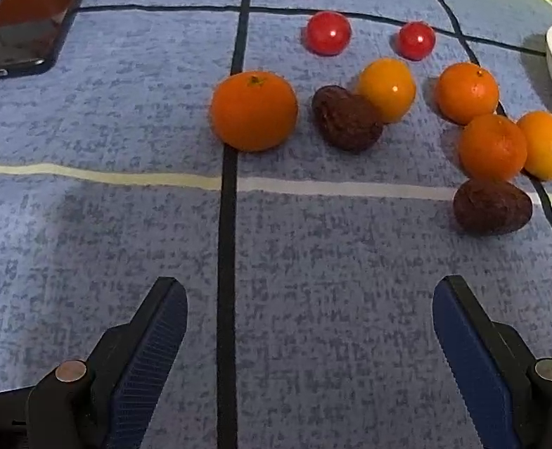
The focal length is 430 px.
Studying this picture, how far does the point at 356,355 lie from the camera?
151mm

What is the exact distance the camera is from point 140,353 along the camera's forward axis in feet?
0.28

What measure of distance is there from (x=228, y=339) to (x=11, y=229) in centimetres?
10.7

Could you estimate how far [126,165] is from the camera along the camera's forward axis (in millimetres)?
191

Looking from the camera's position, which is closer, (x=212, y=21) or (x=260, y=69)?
(x=260, y=69)

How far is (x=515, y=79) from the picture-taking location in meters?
0.26

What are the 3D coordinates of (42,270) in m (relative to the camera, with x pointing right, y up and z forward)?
(-0.095, -0.021, 0.158)

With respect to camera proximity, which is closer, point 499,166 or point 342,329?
point 342,329

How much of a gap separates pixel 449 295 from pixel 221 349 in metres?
0.08

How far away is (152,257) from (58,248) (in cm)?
4.1

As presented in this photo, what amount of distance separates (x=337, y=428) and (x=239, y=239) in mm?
82

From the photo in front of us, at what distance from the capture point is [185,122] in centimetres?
21.0

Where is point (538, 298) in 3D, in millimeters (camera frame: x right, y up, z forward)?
(116, -37, 167)

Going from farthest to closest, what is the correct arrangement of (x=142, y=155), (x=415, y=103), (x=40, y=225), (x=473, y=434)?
(x=415, y=103) → (x=142, y=155) → (x=40, y=225) → (x=473, y=434)

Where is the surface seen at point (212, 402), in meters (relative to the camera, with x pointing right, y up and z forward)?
(-0.022, -0.061, 0.139)

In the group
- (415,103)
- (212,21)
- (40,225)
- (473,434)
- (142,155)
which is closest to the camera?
(473,434)

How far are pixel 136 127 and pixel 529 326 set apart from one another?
205 mm

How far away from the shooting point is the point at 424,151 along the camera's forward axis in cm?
21.1

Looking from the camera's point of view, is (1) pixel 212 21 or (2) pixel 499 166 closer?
(2) pixel 499 166

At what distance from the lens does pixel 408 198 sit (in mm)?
193

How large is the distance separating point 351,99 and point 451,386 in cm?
13.7

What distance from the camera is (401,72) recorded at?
0.682 feet

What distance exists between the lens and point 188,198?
184 millimetres
